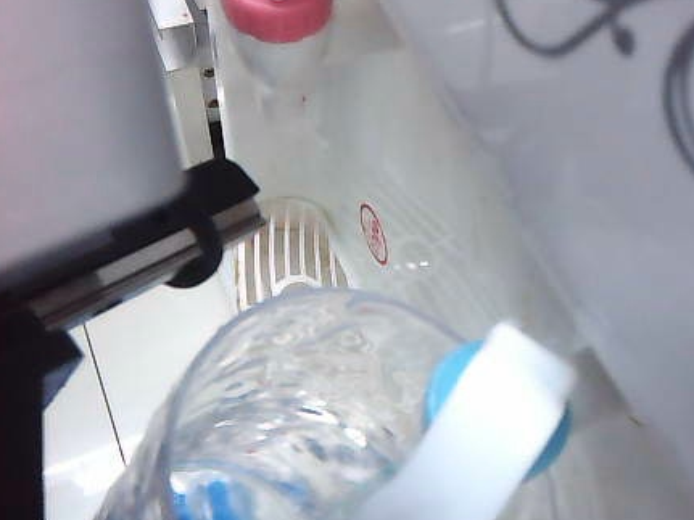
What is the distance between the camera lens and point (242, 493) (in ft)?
0.584

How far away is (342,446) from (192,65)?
0.373 m

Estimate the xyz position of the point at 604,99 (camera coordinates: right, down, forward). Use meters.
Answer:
(0.025, -0.016, 0.071)

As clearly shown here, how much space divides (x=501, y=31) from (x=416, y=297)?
0.226m

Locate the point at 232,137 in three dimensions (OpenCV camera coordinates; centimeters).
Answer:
(-4.9, -5.3, 32.7)

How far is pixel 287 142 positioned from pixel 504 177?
244mm

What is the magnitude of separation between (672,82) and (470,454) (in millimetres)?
54

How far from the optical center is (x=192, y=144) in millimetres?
541

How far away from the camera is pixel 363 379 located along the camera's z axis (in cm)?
16.6

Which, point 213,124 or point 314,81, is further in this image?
point 213,124

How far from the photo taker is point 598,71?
0.070m

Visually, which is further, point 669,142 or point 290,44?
point 290,44

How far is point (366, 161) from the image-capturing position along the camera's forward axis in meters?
0.295

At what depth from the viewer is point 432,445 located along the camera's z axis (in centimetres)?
9.6

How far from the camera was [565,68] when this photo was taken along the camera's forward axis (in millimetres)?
75

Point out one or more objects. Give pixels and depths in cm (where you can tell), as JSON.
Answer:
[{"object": "drip grille", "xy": [280, 243], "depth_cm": 35.9}, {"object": "blue collar ring", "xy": [448, 379]}, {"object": "thin white curved vertical switch", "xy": [442, 515], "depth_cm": 9.1}]

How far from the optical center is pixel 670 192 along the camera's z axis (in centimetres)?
6.6
